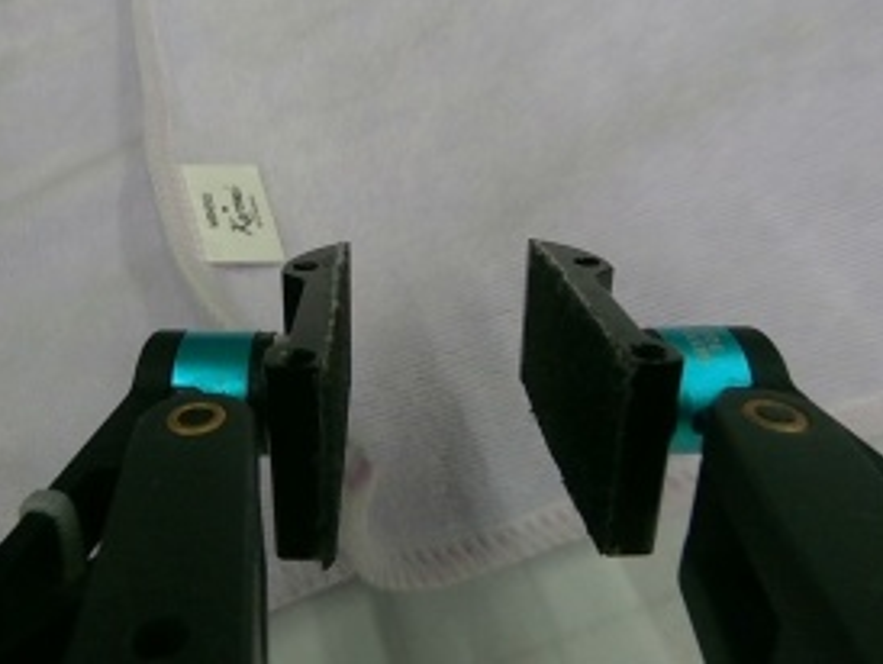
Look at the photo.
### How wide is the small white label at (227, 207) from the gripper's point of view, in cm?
Close to 1.7 centimetres.

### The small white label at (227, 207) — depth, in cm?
16.1 centimetres, roughly.

